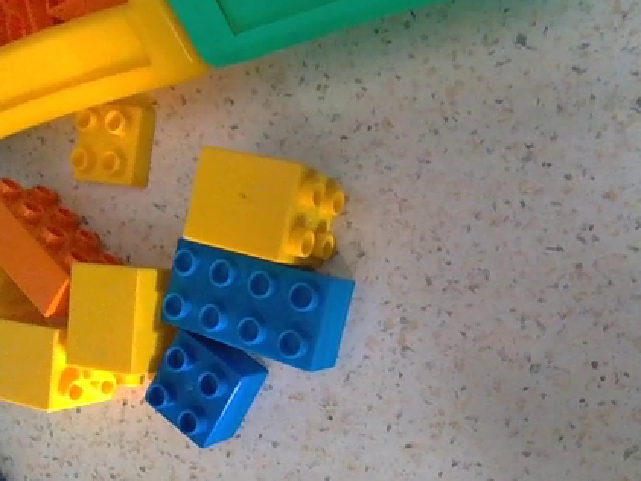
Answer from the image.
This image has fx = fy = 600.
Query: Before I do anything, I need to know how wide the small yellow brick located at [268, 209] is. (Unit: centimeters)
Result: 3cm
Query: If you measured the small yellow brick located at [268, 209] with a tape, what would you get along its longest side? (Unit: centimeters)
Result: 5cm
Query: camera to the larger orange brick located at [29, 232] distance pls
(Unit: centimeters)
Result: 23cm
